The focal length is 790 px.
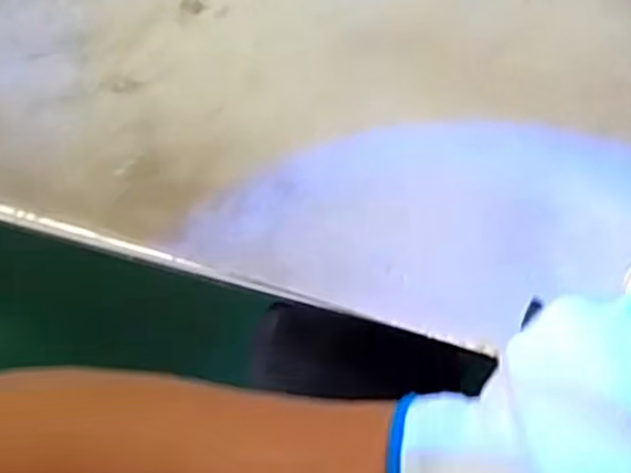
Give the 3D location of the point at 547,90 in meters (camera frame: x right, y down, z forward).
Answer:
(0.145, -0.091, 0.470)

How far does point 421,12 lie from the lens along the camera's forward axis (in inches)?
19.20

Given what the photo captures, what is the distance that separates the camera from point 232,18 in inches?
20.61

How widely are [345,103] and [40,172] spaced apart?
0.193 metres

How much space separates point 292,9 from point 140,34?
10.2cm

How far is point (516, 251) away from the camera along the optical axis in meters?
0.454

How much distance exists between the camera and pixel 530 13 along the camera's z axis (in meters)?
0.478

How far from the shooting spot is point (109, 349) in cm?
163.8

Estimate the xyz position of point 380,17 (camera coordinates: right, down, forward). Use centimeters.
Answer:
(4.3, -14.0, 49.2)

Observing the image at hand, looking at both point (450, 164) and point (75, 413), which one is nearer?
point (75, 413)

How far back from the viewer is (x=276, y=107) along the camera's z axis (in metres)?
0.504

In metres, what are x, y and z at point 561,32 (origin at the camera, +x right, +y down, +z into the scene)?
(0.156, -0.129, 0.473)

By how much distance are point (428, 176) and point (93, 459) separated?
0.258m

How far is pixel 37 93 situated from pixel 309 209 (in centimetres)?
19.8

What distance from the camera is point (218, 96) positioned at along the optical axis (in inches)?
20.29

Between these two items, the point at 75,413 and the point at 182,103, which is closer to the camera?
the point at 75,413

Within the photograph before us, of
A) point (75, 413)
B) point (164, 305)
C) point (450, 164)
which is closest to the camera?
point (75, 413)

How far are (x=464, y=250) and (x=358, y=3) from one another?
0.563ft

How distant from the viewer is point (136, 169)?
51.4 centimetres

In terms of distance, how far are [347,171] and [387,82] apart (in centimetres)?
6.2

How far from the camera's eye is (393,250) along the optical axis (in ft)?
1.555

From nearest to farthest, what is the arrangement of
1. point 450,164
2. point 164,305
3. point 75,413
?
1. point 75,413
2. point 450,164
3. point 164,305
